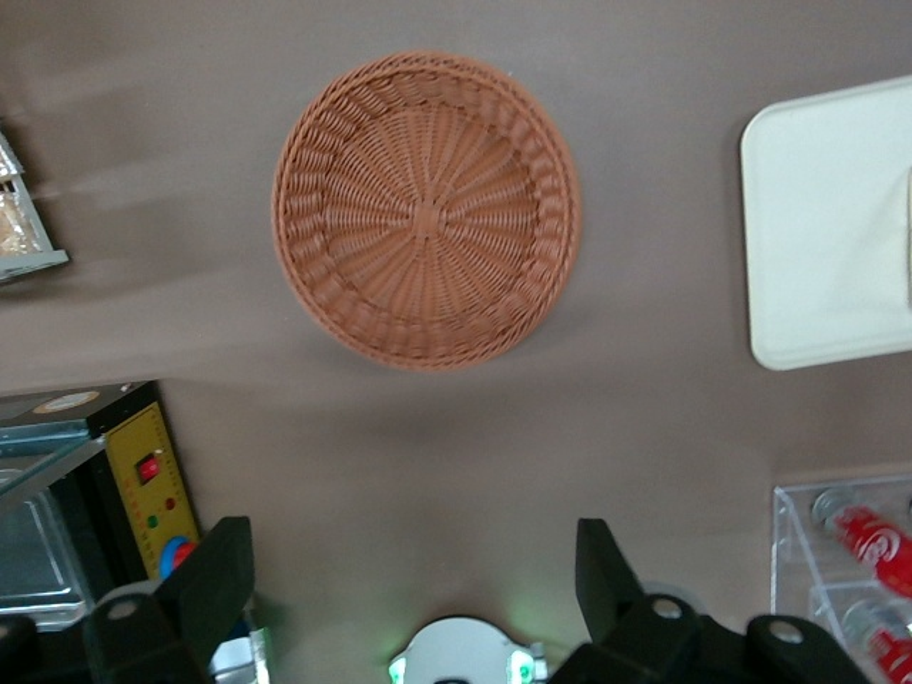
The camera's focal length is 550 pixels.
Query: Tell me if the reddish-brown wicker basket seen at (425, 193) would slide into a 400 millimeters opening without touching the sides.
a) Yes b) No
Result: a
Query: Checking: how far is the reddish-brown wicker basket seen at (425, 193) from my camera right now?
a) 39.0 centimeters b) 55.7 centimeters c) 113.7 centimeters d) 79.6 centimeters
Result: b
